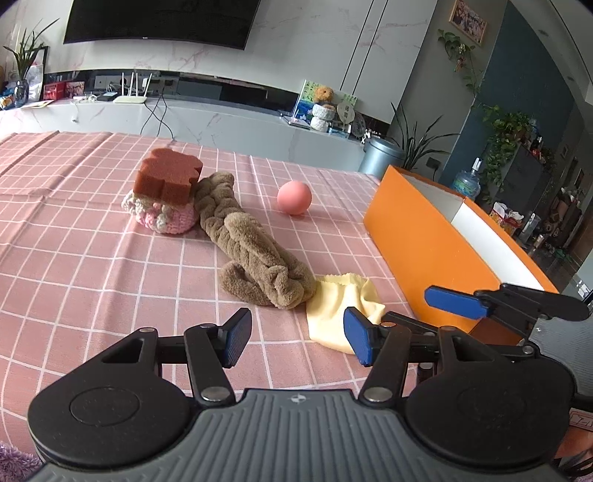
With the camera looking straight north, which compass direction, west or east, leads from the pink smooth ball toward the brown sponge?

west

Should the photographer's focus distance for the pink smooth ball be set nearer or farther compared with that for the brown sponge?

farther

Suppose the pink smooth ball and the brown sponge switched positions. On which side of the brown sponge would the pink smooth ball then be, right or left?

left

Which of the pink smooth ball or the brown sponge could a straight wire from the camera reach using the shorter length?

the brown sponge

